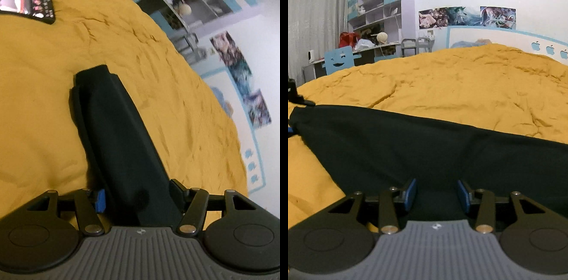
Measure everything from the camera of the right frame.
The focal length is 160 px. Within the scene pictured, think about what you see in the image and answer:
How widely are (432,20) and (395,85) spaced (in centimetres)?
194.5

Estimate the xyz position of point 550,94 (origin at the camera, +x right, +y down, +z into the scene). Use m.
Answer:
(0.417, -0.162, 0.427)

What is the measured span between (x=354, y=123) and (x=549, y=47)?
6.356 ft

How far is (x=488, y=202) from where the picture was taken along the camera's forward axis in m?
0.075

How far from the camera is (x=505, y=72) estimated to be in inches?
31.25

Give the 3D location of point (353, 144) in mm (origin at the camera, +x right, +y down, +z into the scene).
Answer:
(-86, 4, 175)

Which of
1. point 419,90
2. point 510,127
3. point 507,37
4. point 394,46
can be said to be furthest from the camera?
point 394,46

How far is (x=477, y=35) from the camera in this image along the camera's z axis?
5.113 feet

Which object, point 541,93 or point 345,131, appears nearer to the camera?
point 345,131

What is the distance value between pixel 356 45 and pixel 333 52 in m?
0.868

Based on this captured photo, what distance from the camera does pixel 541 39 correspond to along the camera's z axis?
117.5 centimetres

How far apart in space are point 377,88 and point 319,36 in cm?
285.1

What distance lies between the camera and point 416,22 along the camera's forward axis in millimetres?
1888

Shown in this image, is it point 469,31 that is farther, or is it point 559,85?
point 469,31

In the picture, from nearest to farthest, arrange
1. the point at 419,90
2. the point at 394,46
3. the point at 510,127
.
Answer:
the point at 510,127, the point at 419,90, the point at 394,46

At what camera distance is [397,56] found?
5.959 feet

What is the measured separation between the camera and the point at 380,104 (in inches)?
13.32

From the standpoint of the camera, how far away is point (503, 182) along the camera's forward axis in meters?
0.128

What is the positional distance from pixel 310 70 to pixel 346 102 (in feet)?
7.724

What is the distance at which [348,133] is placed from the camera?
0.187 meters

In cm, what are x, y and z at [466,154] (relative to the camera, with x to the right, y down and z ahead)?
(3.7, 1.3, 15.4)

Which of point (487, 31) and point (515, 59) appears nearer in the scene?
point (515, 59)

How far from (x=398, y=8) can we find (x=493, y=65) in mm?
1674
